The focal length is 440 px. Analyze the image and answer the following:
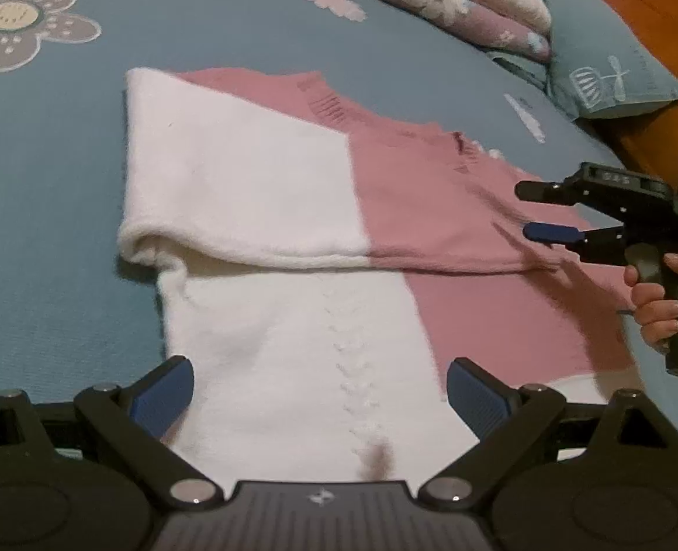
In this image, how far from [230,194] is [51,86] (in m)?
0.159

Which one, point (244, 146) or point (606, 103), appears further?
point (606, 103)

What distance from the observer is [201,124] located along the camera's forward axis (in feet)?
0.814

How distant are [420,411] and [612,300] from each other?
32.3 cm

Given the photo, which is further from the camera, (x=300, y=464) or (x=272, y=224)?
(x=272, y=224)

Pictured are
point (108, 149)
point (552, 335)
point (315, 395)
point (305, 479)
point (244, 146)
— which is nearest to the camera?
point (305, 479)

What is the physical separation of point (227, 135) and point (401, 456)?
21.0 centimetres

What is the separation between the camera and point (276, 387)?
190 mm

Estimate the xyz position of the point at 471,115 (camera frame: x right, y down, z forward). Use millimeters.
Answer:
(180, -214, 542)

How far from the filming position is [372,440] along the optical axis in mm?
198

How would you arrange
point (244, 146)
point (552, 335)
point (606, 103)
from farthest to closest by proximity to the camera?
point (606, 103) → point (552, 335) → point (244, 146)

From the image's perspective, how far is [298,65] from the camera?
1.293 ft

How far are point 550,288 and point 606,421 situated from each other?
31.8 centimetres

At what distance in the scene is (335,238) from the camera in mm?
256

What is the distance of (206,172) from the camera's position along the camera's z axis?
9.01 inches

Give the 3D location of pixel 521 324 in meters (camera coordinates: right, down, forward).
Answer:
(0.140, 0.038, 0.312)

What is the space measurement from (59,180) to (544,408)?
0.239m

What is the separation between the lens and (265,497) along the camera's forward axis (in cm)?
6.1

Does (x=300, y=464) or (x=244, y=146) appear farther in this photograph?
(x=244, y=146)

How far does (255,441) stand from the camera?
171mm

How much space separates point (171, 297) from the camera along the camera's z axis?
178 millimetres

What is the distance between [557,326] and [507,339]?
0.255 feet

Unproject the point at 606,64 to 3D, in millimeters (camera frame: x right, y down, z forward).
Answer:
(672, -512, 839)
